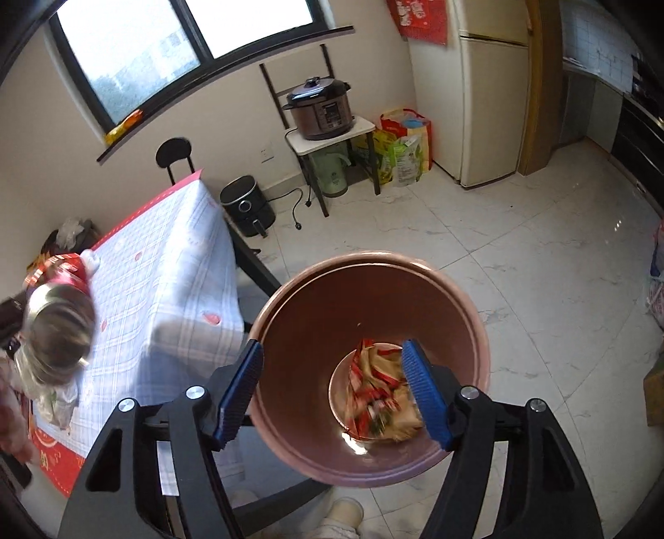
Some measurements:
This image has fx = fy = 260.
1. Is the black appliance @ (247, 205) more than 1.7 m from where the picture was taken?
no
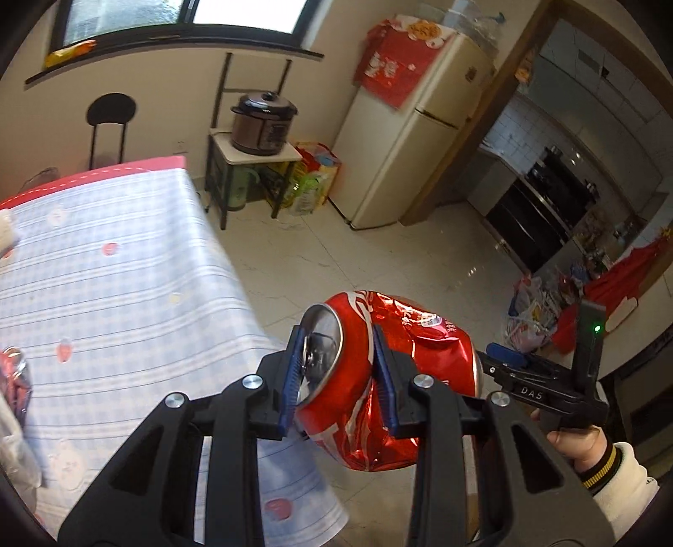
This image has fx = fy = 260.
2. Is the fridge @ (412, 135) more than 2 m from where the picture was taken?
no
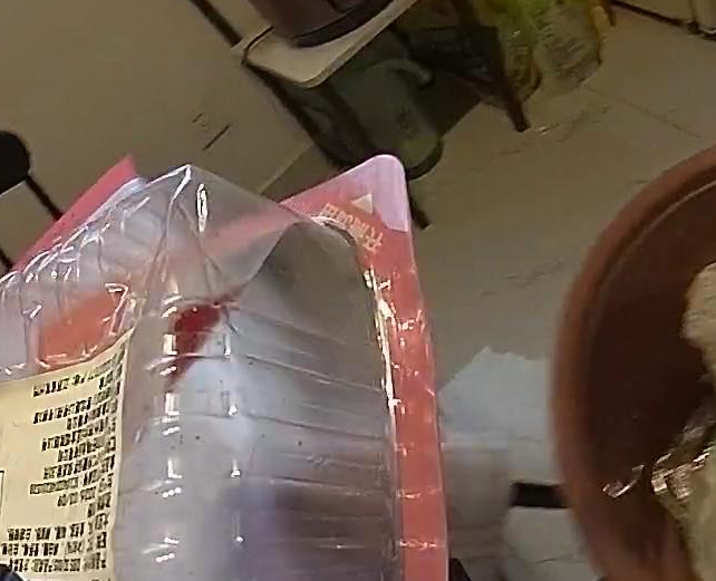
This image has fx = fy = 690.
3. Is the spot at (475, 250) more than 0.6 m from where the picture was taken?
yes
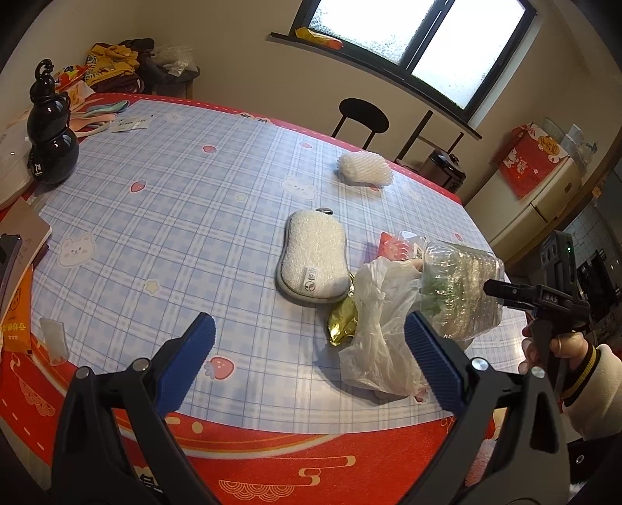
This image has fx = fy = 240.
4. Is the black stool @ (364, 117) more than 1.7 m from where the picture was taken?
no
